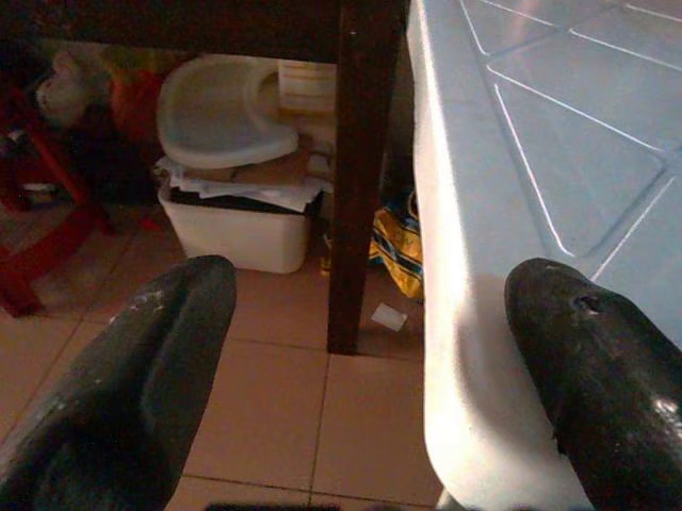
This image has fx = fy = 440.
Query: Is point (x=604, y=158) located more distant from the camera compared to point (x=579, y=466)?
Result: Yes.
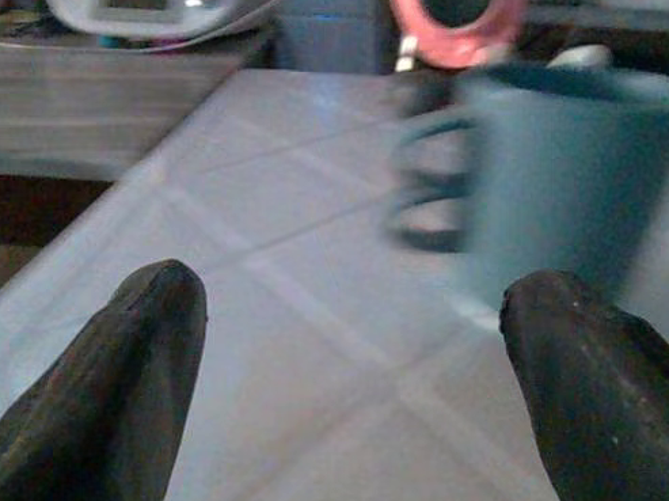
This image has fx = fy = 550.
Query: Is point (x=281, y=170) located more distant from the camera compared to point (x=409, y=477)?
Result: Yes.
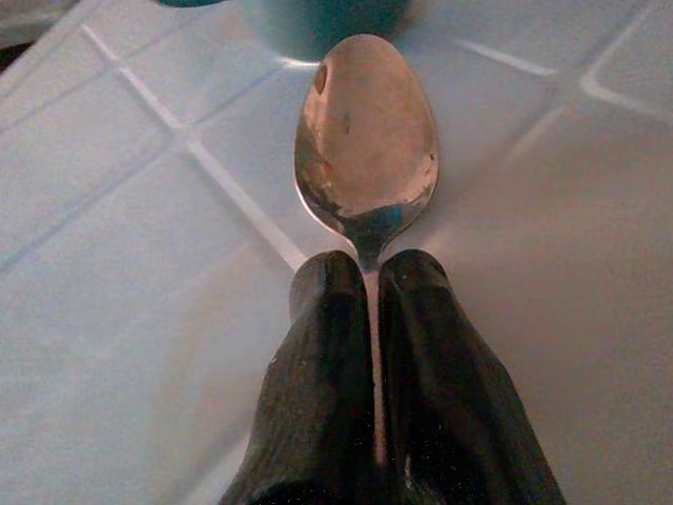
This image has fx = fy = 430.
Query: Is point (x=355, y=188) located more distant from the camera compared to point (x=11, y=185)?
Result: No.
